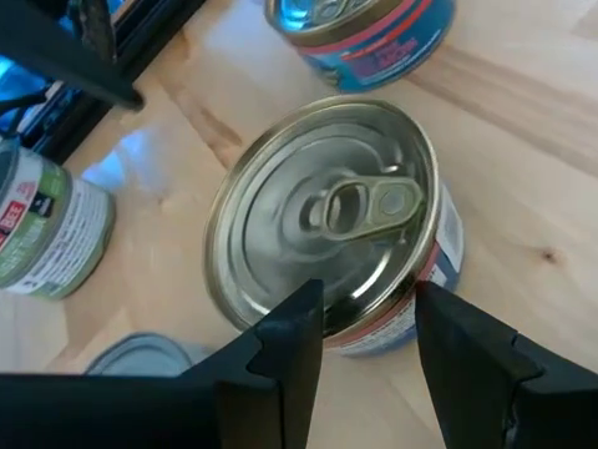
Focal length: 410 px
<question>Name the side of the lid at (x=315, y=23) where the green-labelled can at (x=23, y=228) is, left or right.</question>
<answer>left</answer>
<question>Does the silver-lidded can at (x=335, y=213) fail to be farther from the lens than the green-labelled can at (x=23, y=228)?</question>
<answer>yes</answer>
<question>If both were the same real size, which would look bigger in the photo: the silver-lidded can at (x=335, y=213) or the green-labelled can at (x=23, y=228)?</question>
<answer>the silver-lidded can</answer>
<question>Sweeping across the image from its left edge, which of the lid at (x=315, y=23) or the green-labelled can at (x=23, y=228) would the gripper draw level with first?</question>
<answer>the green-labelled can</answer>
